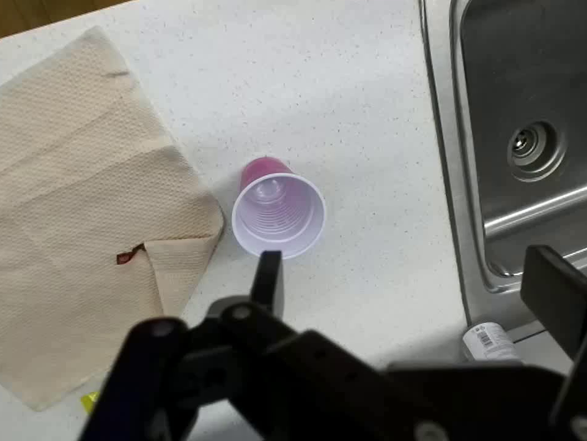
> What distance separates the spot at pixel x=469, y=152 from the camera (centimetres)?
56.7 cm
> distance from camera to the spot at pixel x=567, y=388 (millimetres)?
75 mm
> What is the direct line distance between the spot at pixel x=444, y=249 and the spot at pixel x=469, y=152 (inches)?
5.8 in
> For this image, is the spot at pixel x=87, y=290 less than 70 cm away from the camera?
yes
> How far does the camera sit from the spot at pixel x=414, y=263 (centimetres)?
63.3 cm
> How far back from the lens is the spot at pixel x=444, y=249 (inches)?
24.9 in
